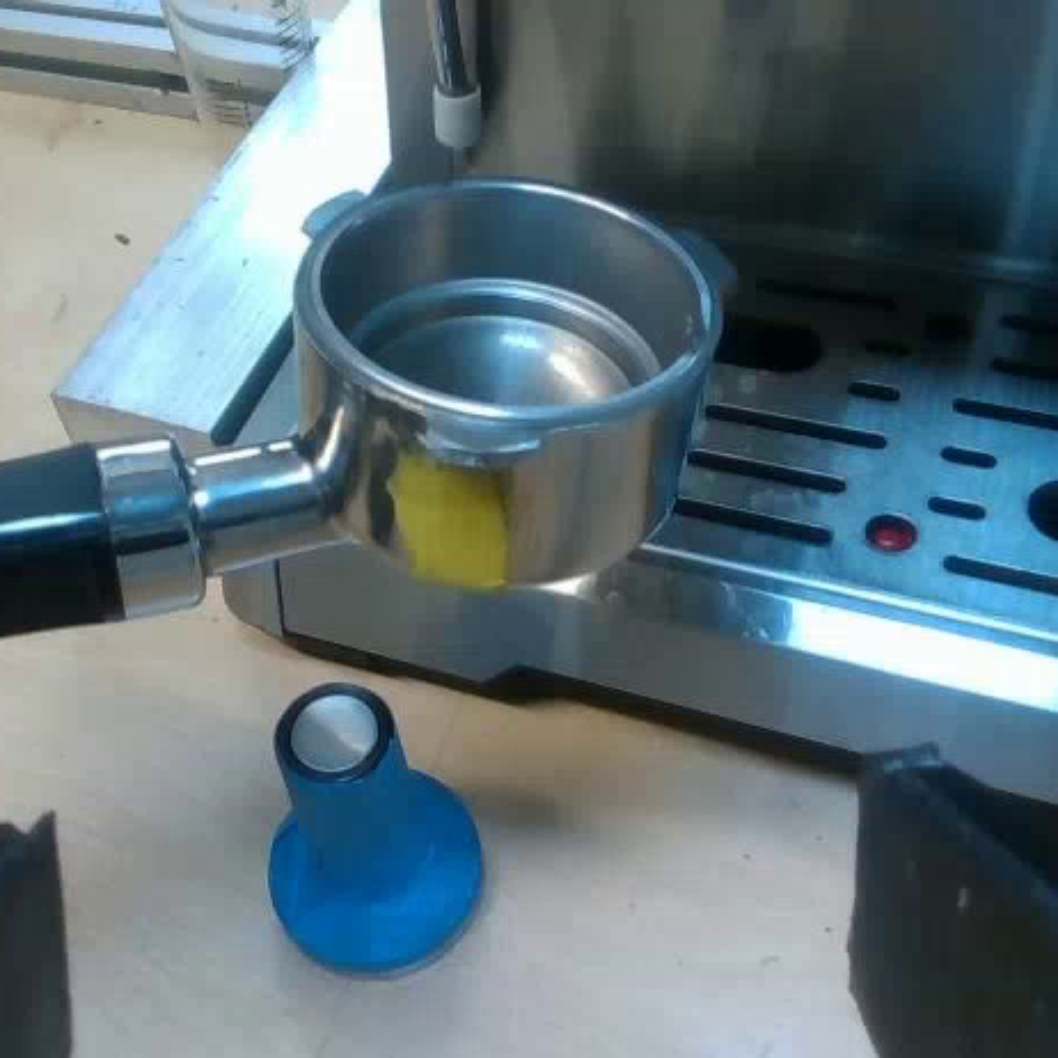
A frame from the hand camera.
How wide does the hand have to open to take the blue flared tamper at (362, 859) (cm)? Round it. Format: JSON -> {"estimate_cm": 5}
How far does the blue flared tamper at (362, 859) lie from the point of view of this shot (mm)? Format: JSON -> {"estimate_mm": 301}
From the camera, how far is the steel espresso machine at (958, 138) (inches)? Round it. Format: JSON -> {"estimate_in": 13}
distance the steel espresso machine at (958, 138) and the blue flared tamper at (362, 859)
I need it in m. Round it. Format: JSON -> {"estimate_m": 0.22}
